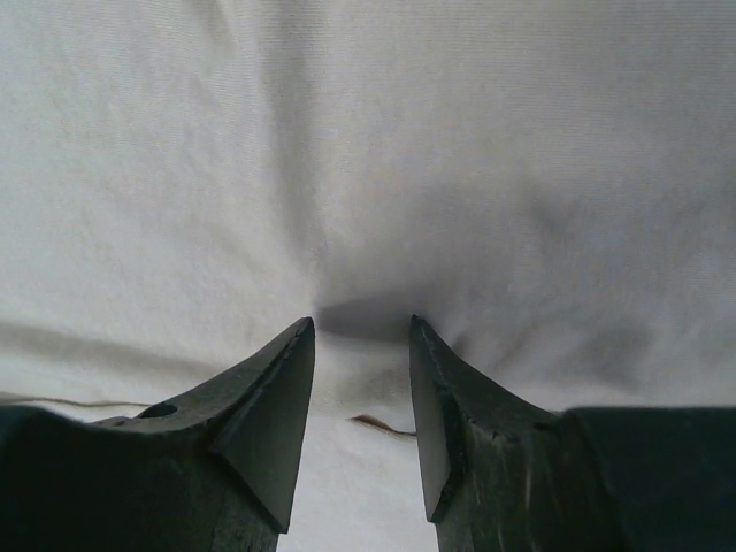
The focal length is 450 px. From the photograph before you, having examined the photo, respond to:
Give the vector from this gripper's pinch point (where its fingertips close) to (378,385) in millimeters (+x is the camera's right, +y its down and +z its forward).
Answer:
(6, 22, 16)

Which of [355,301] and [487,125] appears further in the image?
[355,301]

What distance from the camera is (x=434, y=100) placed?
118 mm

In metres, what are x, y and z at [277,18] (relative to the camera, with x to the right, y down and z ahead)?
(-0.026, -0.066, 0.116)

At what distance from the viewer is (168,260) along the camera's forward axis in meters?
0.16

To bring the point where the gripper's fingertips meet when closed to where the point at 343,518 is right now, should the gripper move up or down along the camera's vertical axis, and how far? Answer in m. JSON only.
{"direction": "down", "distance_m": 0.093}

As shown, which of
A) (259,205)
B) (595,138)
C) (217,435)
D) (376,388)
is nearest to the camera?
(217,435)

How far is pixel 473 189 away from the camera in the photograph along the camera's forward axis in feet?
0.41

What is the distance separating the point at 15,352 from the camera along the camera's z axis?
0.20 metres

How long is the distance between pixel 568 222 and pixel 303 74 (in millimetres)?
83

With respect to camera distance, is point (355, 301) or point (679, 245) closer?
point (679, 245)

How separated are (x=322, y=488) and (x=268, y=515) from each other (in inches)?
4.66

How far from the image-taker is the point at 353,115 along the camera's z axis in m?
0.12

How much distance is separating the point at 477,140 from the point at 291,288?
3.00 inches

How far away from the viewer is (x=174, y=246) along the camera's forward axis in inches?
6.10

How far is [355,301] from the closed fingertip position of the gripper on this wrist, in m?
0.009

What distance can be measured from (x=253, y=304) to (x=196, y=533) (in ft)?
0.34

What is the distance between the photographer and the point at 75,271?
0.555ft

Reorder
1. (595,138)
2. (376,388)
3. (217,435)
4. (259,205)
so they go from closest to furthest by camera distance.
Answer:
(217,435), (595,138), (259,205), (376,388)

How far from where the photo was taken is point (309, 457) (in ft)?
0.62

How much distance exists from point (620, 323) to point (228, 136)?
13.0 cm

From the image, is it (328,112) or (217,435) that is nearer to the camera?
(217,435)

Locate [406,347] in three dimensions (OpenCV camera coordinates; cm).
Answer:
(1.0, 2.5, 15.5)

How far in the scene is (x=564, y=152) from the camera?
11.7 centimetres

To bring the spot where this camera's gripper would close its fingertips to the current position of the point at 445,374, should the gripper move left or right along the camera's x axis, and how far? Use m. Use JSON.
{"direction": "right", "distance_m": 0.020}

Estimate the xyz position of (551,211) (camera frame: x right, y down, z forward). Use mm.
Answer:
(48, -17, 125)
